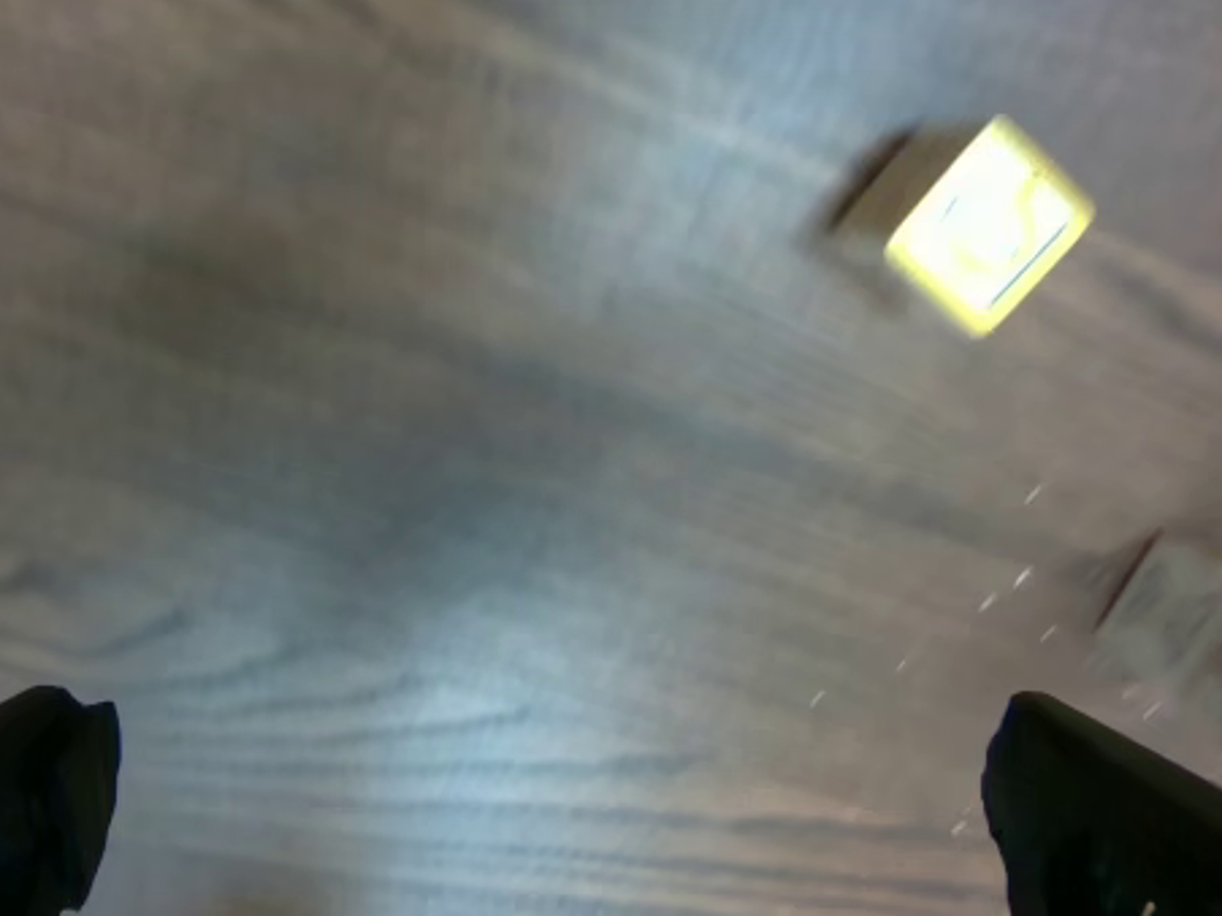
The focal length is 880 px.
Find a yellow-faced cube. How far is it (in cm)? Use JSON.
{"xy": [968, 212], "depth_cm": 17.1}
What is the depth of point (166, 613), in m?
0.23
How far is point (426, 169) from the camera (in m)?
0.20
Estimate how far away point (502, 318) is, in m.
0.21
